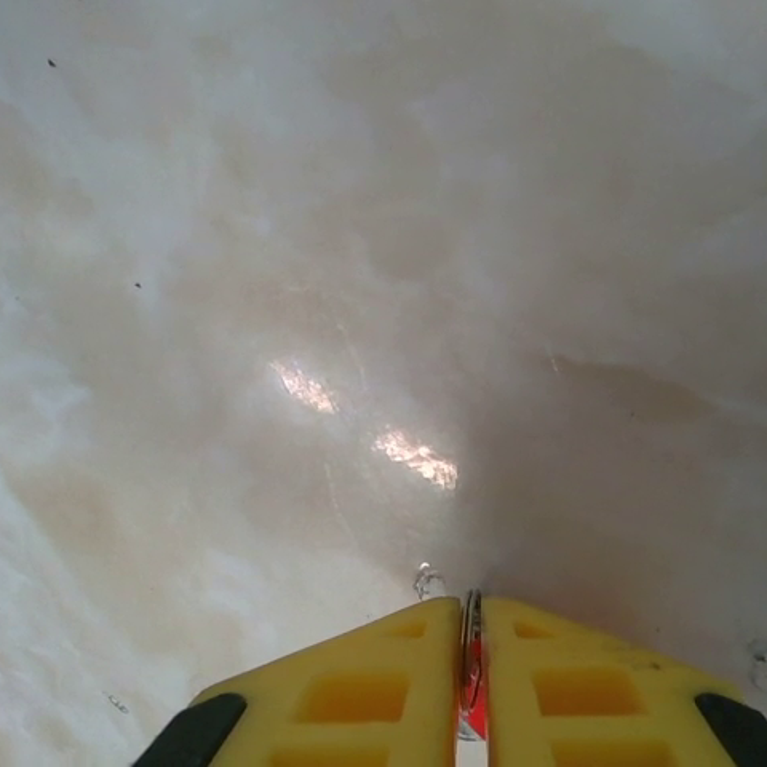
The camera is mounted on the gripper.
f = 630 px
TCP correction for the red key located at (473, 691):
Right 0.0 cm and down 1.5 cm.
